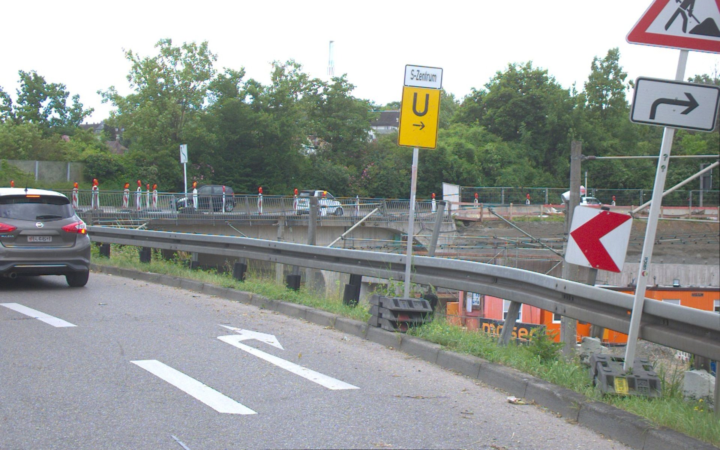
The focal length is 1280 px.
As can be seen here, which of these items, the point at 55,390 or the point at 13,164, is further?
the point at 13,164

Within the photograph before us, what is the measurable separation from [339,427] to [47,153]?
7047 cm

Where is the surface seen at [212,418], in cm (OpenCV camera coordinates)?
(-99, 135, 879)

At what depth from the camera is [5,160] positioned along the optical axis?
247ft

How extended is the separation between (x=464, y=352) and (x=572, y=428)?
3.05m

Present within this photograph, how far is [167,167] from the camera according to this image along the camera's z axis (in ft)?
256

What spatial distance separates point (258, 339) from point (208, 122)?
220 ft

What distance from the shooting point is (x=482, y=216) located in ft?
247

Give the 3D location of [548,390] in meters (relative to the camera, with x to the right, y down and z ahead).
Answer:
(1.37, 1.21, 9.19)

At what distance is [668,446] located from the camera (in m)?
7.33

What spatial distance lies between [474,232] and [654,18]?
62523 millimetres

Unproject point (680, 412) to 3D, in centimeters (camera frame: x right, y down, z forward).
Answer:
(202, 120, 805)

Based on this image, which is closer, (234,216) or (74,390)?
(74,390)

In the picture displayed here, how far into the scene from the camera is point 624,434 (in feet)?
26.1

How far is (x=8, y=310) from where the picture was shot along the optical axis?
16309mm

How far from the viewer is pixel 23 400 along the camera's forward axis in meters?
9.43

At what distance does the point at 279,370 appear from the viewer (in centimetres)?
1101

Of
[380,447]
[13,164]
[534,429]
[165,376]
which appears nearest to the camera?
[380,447]

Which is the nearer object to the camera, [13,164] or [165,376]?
[165,376]

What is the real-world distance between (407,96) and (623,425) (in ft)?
18.9

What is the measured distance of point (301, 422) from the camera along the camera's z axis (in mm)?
8614

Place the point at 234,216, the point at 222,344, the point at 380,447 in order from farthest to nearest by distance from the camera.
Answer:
the point at 234,216
the point at 222,344
the point at 380,447

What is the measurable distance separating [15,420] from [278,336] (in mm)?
5245
